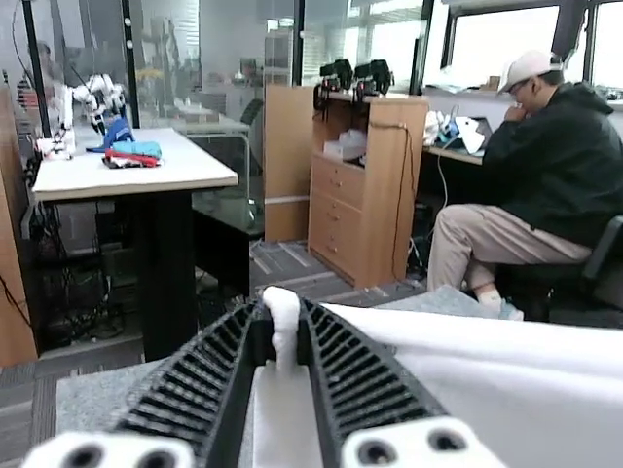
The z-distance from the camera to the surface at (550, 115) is 4.7 ft.
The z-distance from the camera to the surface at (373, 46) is 8.2 ft.
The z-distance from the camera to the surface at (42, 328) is 5.3 ft.
